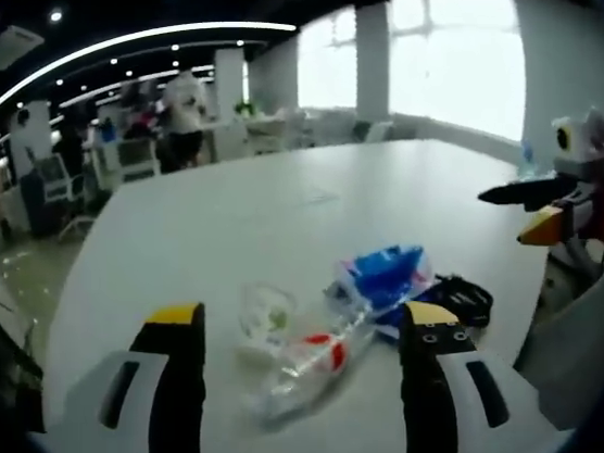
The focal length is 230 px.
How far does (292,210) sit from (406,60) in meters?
2.760

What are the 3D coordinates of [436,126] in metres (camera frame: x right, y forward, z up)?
(1.517, 2.096, 1.090)

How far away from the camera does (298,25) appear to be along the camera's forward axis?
338.1 cm

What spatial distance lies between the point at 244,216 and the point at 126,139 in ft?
6.985

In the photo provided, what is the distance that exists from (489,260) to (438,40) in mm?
2643

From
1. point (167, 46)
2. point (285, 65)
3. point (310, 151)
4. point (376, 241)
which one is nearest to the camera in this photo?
point (376, 241)

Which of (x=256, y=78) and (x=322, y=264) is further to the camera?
(x=256, y=78)

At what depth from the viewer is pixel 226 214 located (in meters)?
0.566

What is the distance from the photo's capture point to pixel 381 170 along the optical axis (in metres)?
0.877

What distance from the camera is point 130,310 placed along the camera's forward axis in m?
0.279

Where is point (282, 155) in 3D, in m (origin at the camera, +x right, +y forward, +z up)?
(-0.094, 1.105, 0.349)

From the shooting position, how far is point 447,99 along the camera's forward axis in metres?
1.846

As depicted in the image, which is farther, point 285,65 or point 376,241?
point 285,65

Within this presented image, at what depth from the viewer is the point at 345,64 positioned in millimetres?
2921

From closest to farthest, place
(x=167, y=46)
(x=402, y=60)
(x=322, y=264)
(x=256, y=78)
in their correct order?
(x=322, y=264)
(x=402, y=60)
(x=167, y=46)
(x=256, y=78)

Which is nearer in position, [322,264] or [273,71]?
[322,264]

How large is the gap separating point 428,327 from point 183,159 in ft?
8.974

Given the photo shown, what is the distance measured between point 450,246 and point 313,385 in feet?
1.313

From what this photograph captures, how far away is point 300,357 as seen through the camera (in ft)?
0.640

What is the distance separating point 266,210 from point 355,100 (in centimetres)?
316.1

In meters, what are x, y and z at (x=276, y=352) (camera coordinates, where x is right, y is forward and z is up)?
(-0.026, 0.210, -0.129)

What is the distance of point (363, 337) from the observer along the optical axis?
0.824ft

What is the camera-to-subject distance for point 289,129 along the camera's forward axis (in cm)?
259.7
